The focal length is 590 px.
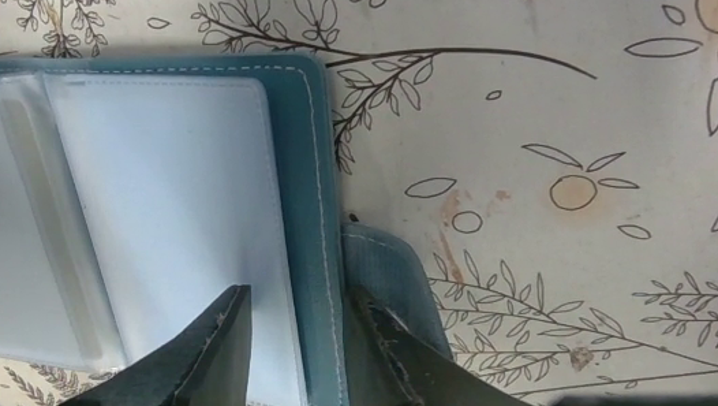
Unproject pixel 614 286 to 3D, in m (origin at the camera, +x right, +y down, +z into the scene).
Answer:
(0.054, 0.018, 0.131)

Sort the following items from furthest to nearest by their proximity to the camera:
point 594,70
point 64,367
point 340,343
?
point 64,367 → point 340,343 → point 594,70

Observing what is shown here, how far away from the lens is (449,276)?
141mm

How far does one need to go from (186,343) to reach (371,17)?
0.237 feet

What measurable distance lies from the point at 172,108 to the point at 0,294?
98mm

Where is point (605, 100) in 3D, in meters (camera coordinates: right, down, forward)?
(0.045, -0.019, 0.115)

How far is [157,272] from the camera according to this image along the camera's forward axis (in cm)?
15.8

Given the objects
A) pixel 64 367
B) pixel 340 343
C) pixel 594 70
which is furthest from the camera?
pixel 64 367

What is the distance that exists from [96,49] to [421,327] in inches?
4.12

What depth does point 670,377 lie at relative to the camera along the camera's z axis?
0.448 feet

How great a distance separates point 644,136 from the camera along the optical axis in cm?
11.6

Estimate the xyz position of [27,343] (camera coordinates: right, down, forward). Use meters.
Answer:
(-0.110, 0.047, 0.184)

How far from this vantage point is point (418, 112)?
0.413 feet

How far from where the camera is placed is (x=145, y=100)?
0.135 meters

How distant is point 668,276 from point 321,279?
2.98 inches

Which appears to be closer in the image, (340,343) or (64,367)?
(340,343)

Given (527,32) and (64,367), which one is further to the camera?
(64,367)

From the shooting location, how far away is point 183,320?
0.164 meters

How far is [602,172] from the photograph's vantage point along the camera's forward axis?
0.121m

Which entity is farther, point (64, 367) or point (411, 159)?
point (64, 367)

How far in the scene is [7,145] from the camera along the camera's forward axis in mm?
149

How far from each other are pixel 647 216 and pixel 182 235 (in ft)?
0.349

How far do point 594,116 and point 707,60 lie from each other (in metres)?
0.019
